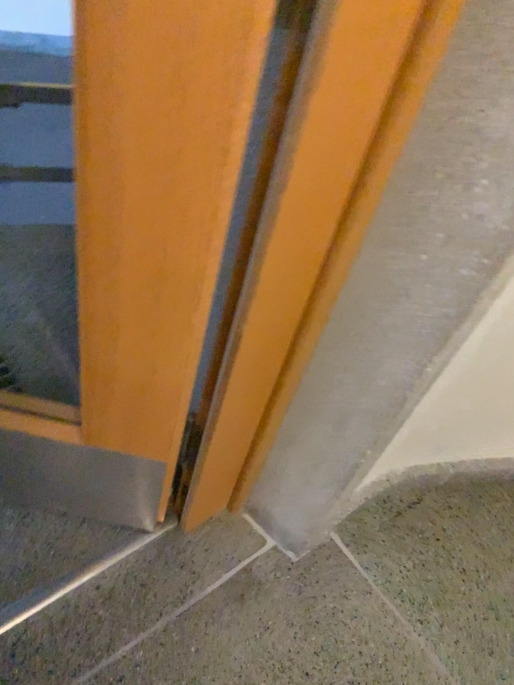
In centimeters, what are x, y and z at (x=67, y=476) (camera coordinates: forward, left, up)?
(116, 38, -29)

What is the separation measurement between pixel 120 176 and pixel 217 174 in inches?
4.1

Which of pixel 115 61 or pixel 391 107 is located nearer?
pixel 115 61

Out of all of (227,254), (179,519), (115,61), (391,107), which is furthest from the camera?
(179,519)

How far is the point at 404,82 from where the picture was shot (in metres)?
0.60

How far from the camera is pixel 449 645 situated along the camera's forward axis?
126cm

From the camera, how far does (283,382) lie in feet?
3.27

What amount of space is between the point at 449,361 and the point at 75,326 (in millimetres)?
997

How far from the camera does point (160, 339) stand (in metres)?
0.81

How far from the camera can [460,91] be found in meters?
0.58

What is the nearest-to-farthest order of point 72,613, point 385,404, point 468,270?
point 468,270, point 385,404, point 72,613

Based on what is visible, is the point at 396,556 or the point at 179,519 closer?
the point at 179,519

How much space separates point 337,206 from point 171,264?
0.71 ft

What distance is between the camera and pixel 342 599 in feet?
4.16

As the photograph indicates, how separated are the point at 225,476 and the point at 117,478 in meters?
0.22

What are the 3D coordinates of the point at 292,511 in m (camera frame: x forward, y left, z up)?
(1.22, -0.08, -0.38)

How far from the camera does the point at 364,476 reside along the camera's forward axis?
1.05 metres

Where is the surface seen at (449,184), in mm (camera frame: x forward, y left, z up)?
(643, -218, 170)

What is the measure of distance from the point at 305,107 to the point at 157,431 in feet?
1.98

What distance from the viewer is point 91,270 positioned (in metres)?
0.73

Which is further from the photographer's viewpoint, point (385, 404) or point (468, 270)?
point (385, 404)

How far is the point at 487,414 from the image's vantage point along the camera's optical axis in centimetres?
131

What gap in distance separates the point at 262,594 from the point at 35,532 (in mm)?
507
